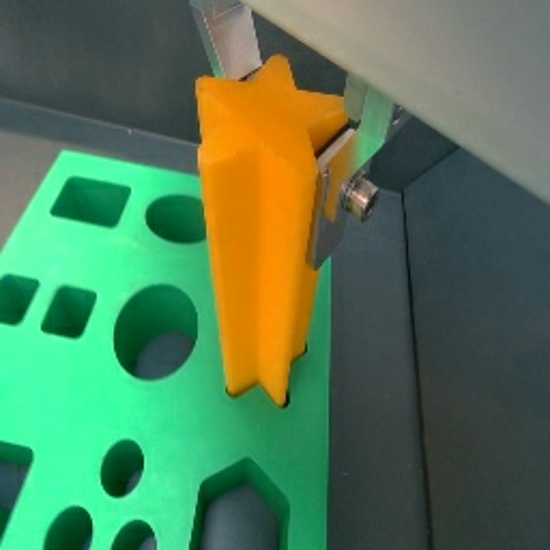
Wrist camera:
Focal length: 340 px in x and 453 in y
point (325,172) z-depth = 106 millimeters
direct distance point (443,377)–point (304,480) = 134 millimeters
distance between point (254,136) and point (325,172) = 24 millimeters
